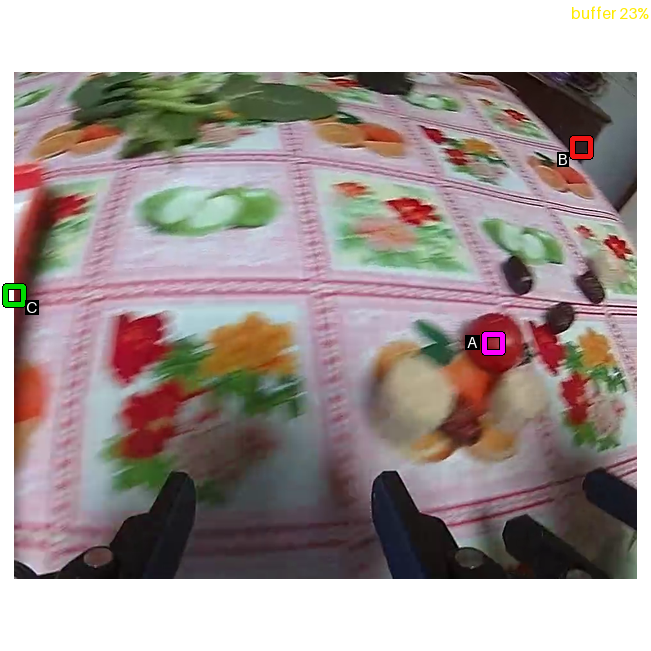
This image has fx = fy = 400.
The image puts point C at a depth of one hundred fifty millimetres.
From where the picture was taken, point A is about one hundred eighty-nine millimetres away.
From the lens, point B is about one thousand two hundred fifty-one millimetres away.
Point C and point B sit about one thousand seven hundred ninety-four millimetres from each other.
